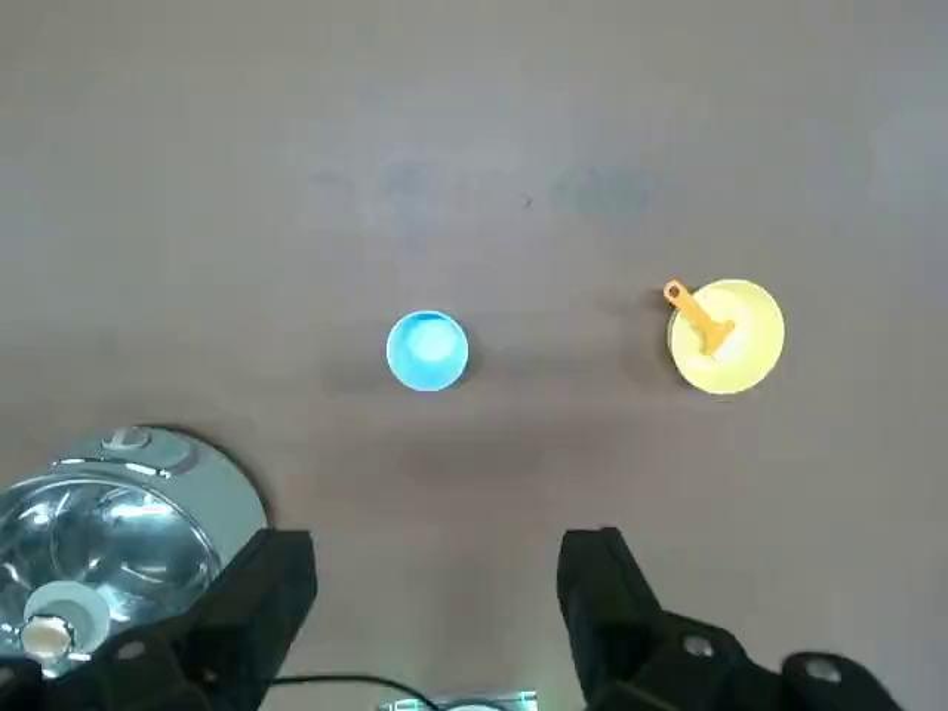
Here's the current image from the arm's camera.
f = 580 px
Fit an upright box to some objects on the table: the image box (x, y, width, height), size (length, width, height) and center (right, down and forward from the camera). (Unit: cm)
- yellow bowl: [668, 280, 117, 114], [11.4, 11.1, 4.1], [26.6, -2.1, 60.8] cm
- blue cup: [387, 311, 81, 80], [7.7, 7.2, 6.9], [-4.8, -0.8, 58.7] cm

